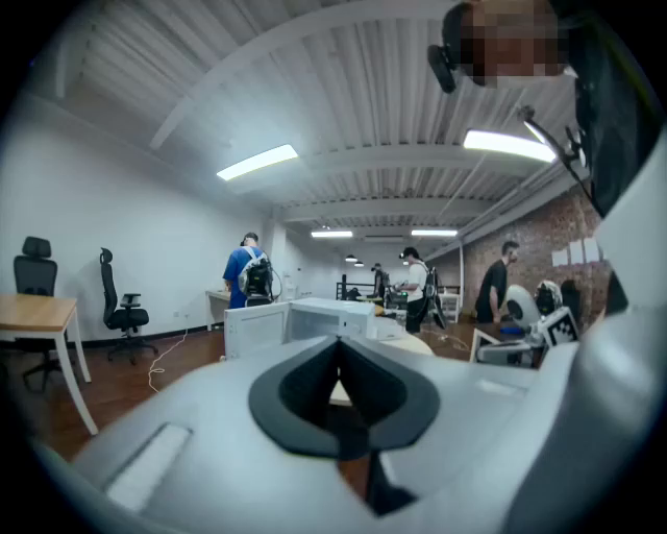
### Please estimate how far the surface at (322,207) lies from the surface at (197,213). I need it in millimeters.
Around 2468 mm, point to point.

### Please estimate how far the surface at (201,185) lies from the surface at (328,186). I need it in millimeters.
Around 2209 mm, point to point.

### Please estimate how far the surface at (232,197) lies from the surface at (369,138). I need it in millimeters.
Around 2556 mm, point to point.

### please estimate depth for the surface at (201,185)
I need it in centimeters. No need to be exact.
I'd estimate 194 cm.

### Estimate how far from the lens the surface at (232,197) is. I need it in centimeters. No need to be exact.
257 cm or so.

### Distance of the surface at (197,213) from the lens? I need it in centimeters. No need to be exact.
Estimated at 196 cm.

